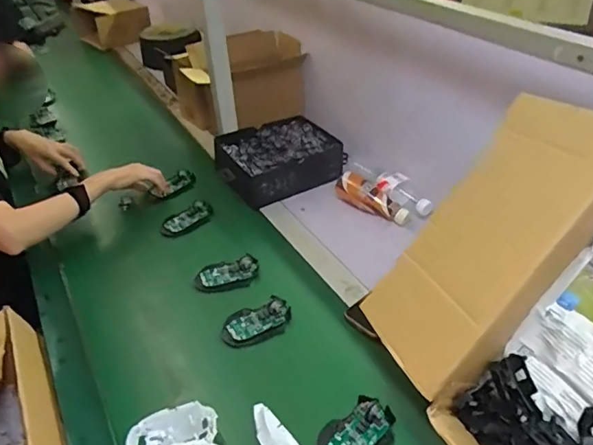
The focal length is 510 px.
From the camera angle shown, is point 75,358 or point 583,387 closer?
point 583,387

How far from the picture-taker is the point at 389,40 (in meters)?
1.133

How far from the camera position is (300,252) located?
973 mm

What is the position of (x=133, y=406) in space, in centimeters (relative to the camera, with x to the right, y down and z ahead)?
(-24.2, 27.3, 76.1)

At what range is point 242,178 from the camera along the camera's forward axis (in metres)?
1.063

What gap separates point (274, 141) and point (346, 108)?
0.245 m

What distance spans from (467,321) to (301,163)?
604mm

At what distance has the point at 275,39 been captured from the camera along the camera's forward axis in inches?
49.59

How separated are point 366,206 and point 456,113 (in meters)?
0.309

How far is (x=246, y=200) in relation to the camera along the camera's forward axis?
1.064 m

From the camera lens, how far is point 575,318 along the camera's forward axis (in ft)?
1.781

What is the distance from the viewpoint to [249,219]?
3.445 ft

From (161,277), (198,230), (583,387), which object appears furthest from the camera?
(198,230)

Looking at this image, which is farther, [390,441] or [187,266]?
[187,266]

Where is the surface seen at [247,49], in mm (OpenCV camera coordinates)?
(-114, -401, 1192)

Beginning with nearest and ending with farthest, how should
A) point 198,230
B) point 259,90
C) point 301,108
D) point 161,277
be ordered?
1. point 161,277
2. point 198,230
3. point 259,90
4. point 301,108

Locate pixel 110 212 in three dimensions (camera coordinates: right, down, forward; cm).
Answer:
(-39.7, -2.1, 109.9)

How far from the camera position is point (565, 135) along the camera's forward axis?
52.8 centimetres

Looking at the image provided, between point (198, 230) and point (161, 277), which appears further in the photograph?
point (198, 230)

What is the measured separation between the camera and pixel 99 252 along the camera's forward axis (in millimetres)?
1037

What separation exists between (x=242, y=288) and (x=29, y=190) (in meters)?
0.680

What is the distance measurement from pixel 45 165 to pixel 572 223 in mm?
1142

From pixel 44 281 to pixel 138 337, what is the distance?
0.211m
